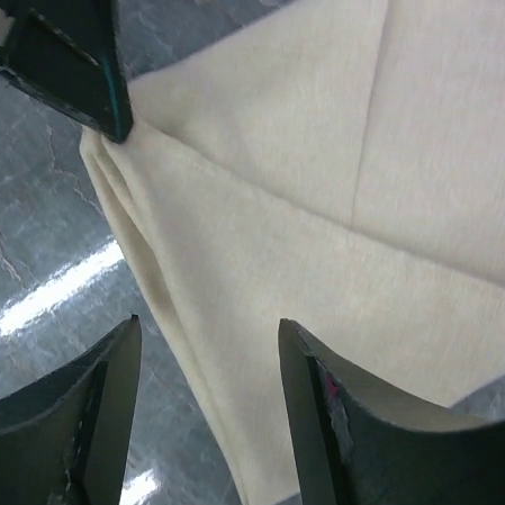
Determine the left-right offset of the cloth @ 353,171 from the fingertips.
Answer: Compared with the fingertips, the cloth @ 353,171 sits off to the side by 8.5 cm to the right.
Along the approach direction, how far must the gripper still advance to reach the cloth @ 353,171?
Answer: Depth-wise, along the approach, the cloth @ 353,171 lies in front of the fingers by 13.1 cm.
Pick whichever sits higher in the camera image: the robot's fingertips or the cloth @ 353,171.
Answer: The cloth @ 353,171 is higher in the camera image.
